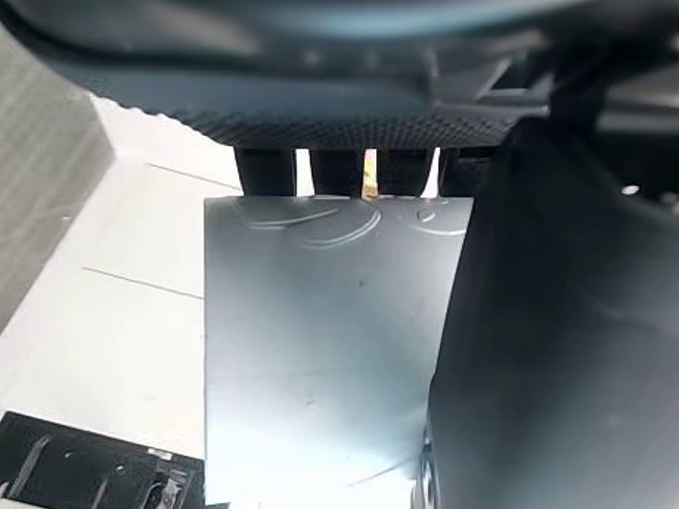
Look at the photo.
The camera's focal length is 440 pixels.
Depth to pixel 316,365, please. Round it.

The camera is 0.08 meters from pixel 316,365.

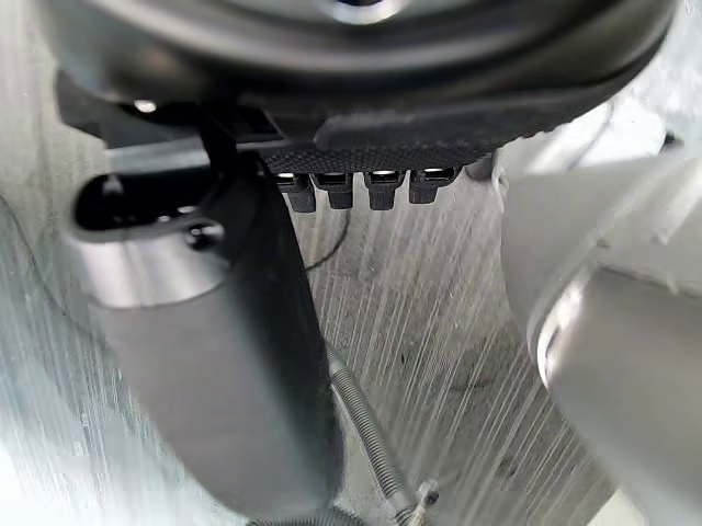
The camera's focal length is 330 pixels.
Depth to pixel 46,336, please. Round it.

The camera is 0.98 meters from pixel 46,336.

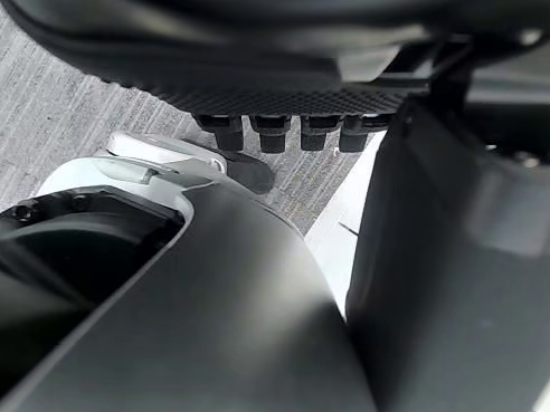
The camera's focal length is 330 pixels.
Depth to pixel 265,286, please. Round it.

The camera is 0.08 meters from pixel 265,286.

